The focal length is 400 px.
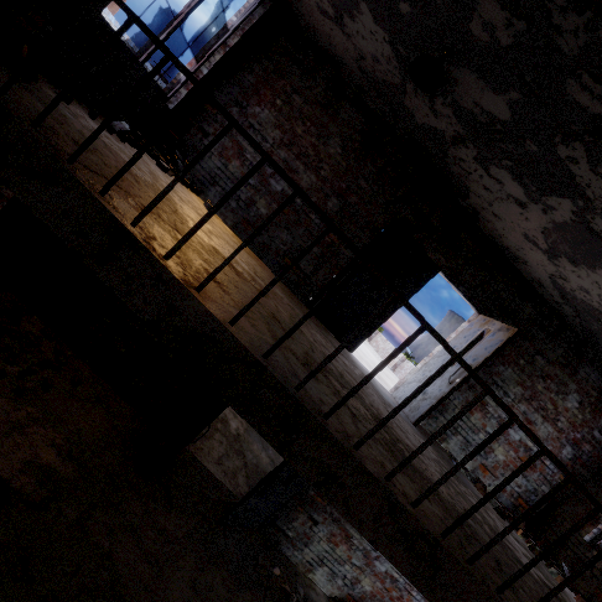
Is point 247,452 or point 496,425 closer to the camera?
point 496,425

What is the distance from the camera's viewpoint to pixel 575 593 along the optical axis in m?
6.58

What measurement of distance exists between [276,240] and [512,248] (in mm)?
3974

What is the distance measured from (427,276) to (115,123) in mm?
5394

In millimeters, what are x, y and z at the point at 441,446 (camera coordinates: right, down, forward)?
(2526, 2610, 7598)

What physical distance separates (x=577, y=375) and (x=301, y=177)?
20.4 ft

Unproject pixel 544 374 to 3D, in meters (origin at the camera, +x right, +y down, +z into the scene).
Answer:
(4.45, 1.32, 7.74)

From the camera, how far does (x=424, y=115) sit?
5604 mm

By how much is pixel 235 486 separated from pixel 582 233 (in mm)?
7169

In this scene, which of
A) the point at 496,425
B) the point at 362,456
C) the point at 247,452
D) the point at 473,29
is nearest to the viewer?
the point at 362,456

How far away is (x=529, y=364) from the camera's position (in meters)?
7.68

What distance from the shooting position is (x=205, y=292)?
2.33m

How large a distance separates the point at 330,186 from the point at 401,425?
13.2 ft

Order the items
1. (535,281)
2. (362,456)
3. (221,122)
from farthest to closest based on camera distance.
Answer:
1. (535,281)
2. (221,122)
3. (362,456)

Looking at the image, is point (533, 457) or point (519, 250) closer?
point (533, 457)

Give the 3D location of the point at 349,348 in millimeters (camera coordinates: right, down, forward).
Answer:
(851, 822, 7227)

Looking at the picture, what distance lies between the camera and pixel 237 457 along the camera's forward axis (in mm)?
8899

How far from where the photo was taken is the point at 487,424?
7.84 m

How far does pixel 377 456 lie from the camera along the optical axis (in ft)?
9.10

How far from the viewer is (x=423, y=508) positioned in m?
2.72

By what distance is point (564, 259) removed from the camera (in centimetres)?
585

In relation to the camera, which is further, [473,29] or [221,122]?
[221,122]

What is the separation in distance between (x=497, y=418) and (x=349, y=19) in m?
7.15
